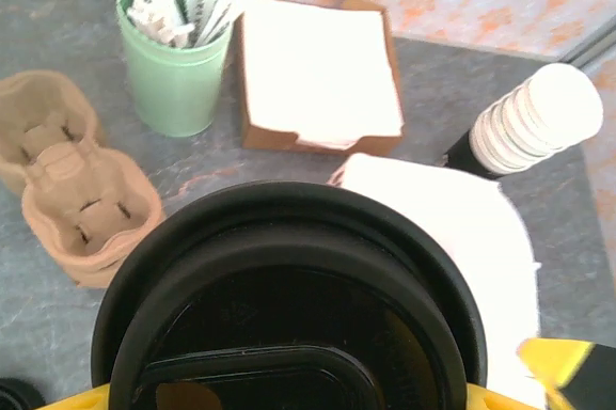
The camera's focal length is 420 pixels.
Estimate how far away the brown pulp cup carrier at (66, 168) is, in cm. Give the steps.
Physical size ≈ 9.9 cm
Edges: (21, 203), (104, 141)
Size in the image = √((104 - 21)² + (203 - 141)²) = 104 px
Distance = focal length × physical size / size in the image = 420 × 9.9 / 104 = 40.0 cm
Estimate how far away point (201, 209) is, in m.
0.087
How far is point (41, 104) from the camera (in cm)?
41.6
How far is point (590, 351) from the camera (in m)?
0.248
